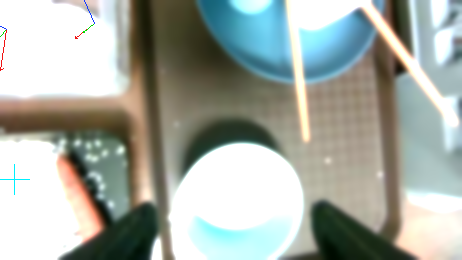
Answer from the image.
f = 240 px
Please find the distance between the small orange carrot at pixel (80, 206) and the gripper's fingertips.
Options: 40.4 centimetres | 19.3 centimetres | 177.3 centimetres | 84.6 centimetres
19.3 centimetres
